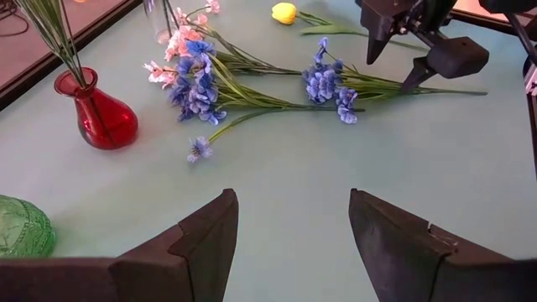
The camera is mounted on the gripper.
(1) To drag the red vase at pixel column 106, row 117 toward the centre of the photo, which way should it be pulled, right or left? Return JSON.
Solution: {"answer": "right"}
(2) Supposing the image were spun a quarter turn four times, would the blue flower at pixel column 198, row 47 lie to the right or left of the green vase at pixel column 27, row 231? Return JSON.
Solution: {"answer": "right"}
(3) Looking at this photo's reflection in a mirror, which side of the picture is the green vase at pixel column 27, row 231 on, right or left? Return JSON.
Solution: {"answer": "right"}
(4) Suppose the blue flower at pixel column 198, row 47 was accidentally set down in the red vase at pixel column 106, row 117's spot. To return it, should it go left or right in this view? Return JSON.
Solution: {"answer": "right"}
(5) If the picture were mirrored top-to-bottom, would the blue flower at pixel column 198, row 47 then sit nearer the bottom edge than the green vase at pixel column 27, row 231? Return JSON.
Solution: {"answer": "yes"}
